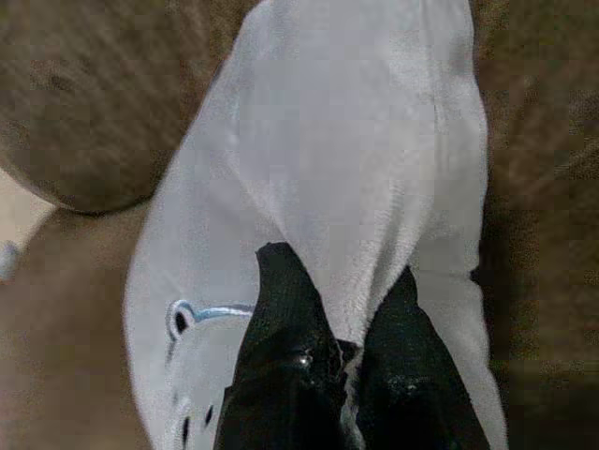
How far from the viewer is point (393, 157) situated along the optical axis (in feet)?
0.237

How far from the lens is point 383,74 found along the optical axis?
0.096 meters

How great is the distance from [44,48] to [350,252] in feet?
1.672

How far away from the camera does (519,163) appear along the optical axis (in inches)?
10.73

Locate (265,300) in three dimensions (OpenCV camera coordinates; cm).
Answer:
(-0.6, 1.4, 6.7)

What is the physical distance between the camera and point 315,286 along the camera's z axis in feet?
0.216

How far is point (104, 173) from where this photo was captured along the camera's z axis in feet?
1.782

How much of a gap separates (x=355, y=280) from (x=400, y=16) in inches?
3.41

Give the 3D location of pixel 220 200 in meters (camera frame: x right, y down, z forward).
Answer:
(-0.027, -0.007, 0.130)

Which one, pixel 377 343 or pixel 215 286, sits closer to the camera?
pixel 377 343

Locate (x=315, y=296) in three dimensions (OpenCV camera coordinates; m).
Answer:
(0.003, 0.013, 0.065)

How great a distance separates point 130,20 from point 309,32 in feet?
1.294

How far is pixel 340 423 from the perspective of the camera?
61 mm

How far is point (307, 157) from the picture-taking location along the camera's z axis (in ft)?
0.281

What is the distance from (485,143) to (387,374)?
0.336 ft

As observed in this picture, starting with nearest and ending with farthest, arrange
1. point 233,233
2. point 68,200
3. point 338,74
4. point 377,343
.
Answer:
point 377,343, point 338,74, point 233,233, point 68,200

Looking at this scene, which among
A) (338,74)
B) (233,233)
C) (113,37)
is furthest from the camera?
(113,37)

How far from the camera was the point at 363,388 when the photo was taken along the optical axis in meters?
0.061

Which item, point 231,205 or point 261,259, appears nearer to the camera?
point 261,259

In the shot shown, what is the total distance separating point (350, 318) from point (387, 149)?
0.033 m

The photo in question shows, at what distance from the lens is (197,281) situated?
139 mm

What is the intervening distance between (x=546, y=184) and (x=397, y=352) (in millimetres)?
257

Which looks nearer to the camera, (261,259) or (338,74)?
(261,259)
